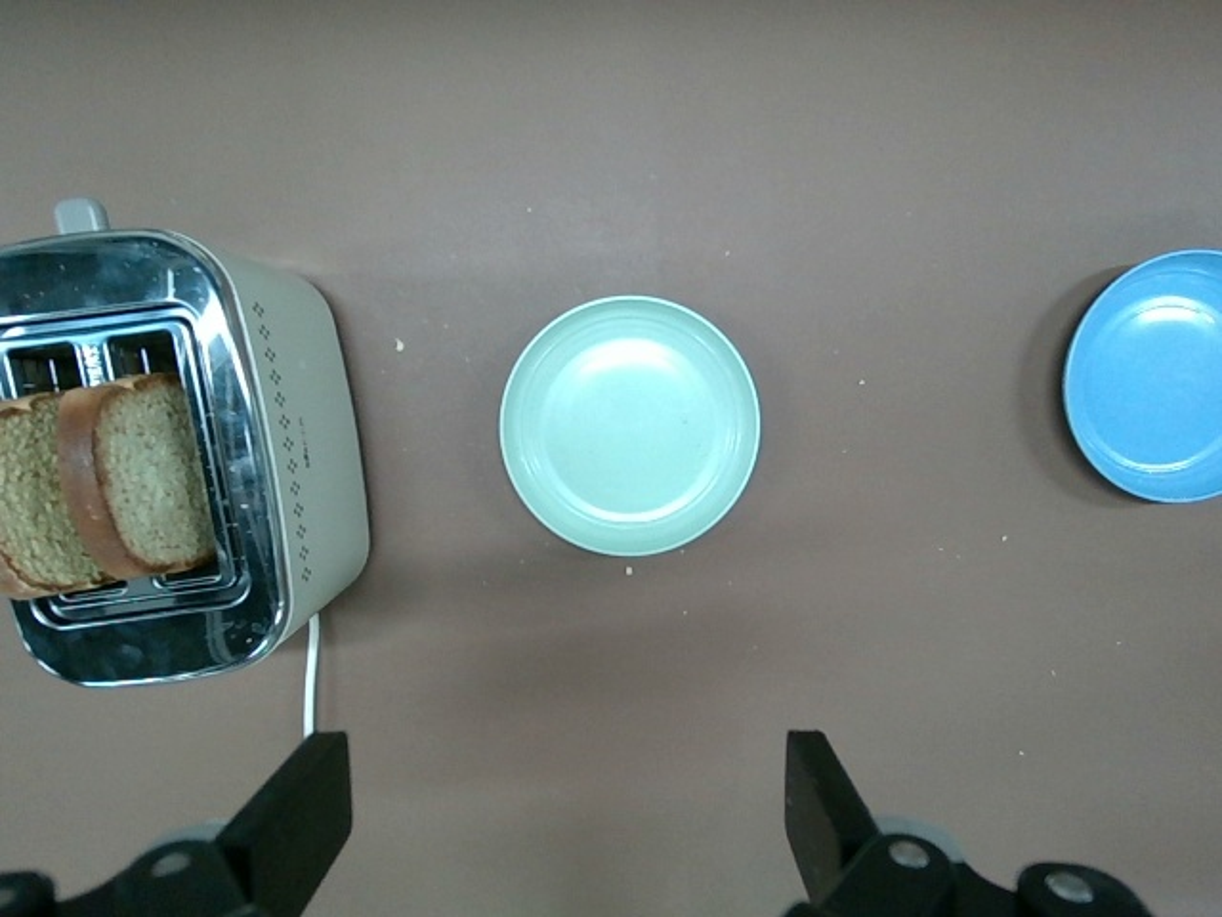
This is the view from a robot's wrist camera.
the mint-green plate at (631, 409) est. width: 0.20 m
